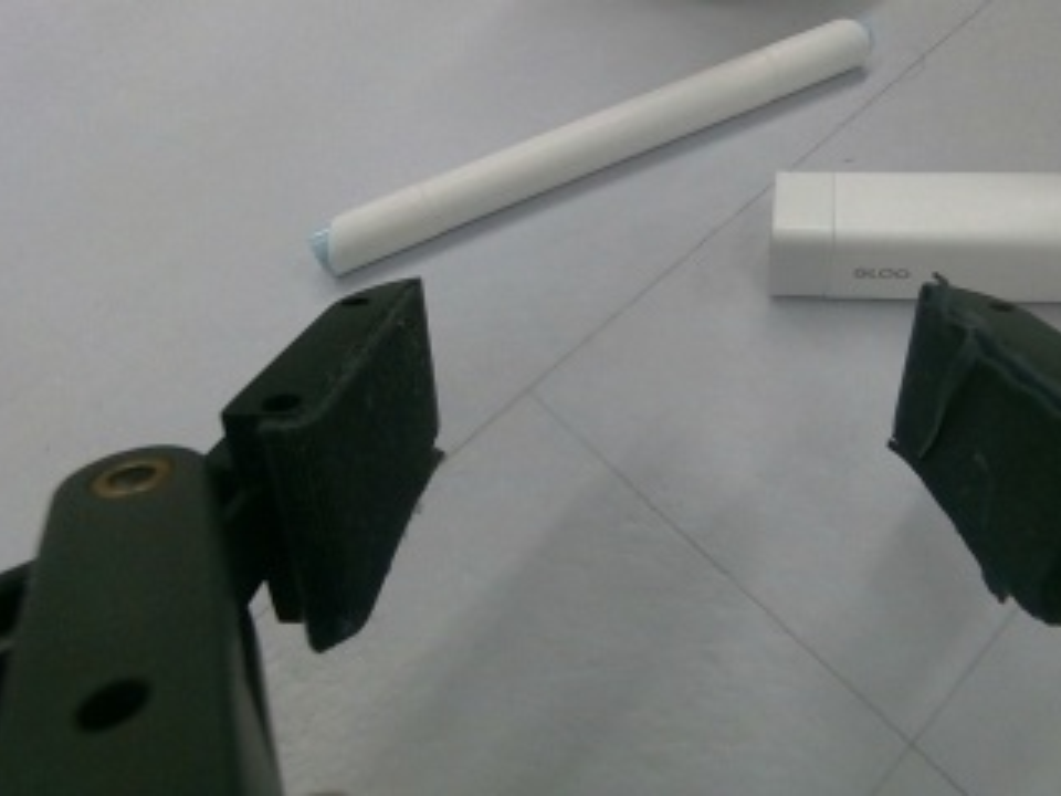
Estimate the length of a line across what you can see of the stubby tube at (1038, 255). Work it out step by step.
Physical size ≈ 2.4 cm
Endpoints: (1038, 175), (1039, 301)
Size in the image = sqrt((1039 - 1038)^2 + (301 - 175)^2) = 126 px
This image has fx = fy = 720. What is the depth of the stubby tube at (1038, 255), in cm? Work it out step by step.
Distance = focal length * physical size / size in the image = 720 * 2.4 / 126 = 13.7 cm
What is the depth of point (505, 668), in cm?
12.2
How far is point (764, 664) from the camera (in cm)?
11.7
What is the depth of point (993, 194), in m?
0.134
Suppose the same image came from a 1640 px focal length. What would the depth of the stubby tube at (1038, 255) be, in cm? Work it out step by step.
Distance = focal length * physical size / size in the image = 1640 * 2.4 / 126 = 31.2 cm
